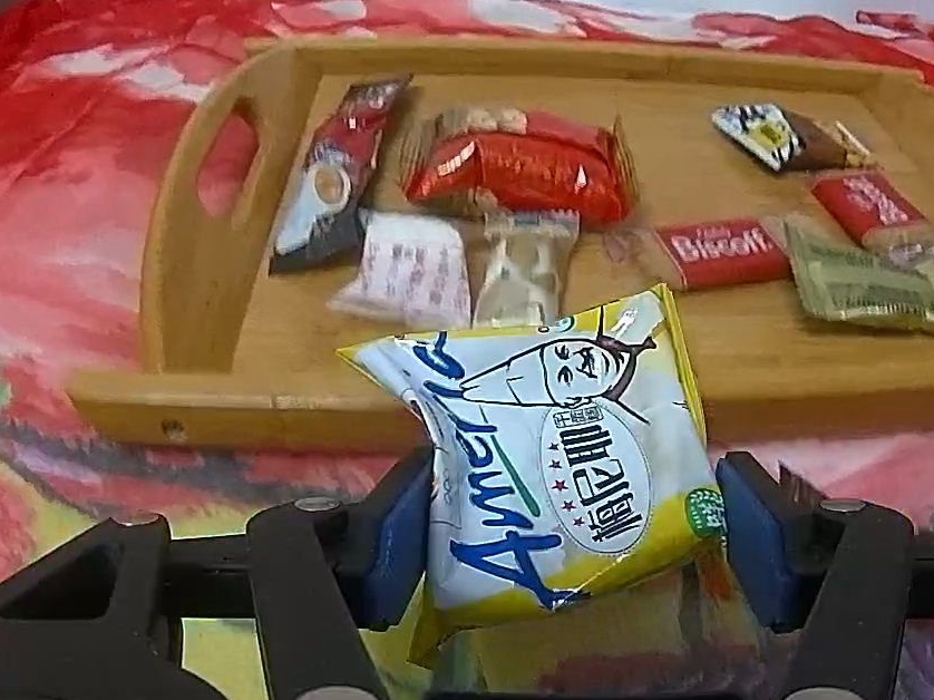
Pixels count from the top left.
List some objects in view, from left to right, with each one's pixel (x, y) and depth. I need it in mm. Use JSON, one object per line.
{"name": "red snack packet", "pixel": [512, 159], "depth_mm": 298}
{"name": "beige wrapped snack", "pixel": [522, 285], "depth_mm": 266}
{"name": "red snack packet", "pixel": [732, 252], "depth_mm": 302}
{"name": "black yellow snack packet", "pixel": [780, 139], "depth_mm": 363}

